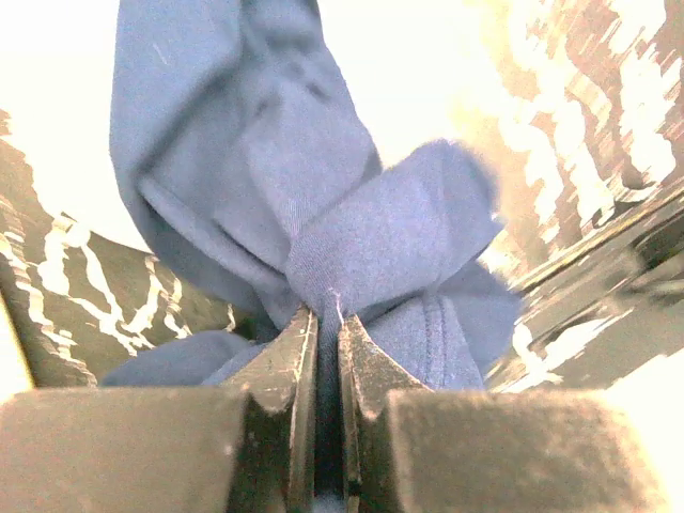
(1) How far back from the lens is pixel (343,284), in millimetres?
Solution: 137 mm
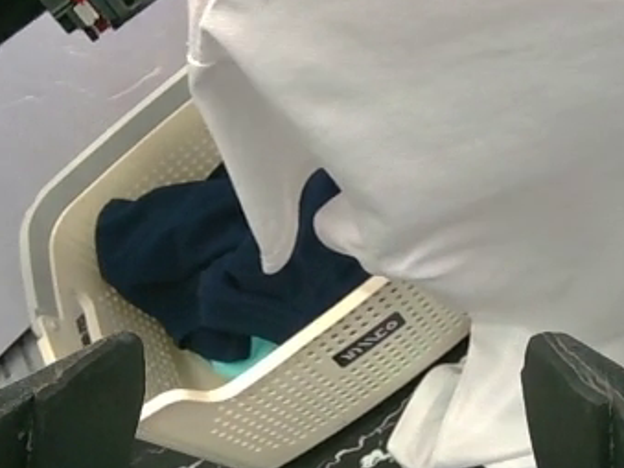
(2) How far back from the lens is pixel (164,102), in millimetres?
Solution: 628 mm
